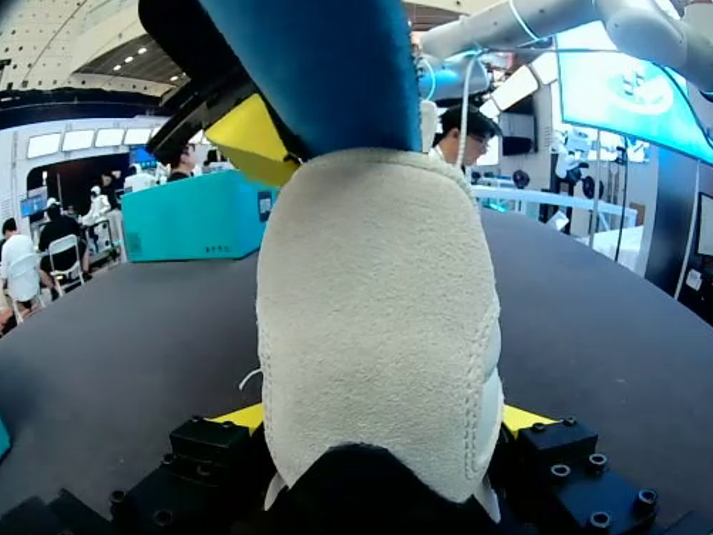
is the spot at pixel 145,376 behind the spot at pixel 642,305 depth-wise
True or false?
false
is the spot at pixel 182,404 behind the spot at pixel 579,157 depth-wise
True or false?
false
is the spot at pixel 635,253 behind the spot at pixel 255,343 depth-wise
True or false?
true
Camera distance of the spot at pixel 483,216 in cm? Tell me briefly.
78.3 cm from the camera.
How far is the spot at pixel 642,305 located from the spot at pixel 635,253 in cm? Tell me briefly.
Roughly 173.9 cm in a straight line.
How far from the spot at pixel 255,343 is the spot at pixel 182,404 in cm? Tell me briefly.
~8.0 cm
